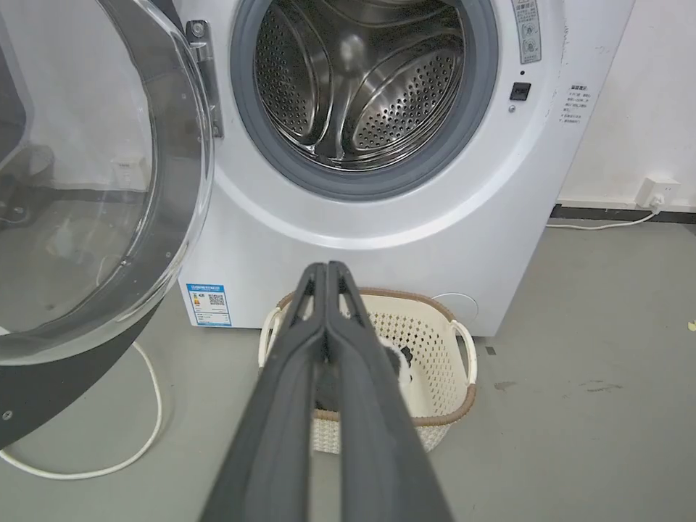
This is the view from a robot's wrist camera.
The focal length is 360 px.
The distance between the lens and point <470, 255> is 59 cm.
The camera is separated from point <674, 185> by 109 cm.
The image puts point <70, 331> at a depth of 24 cm.
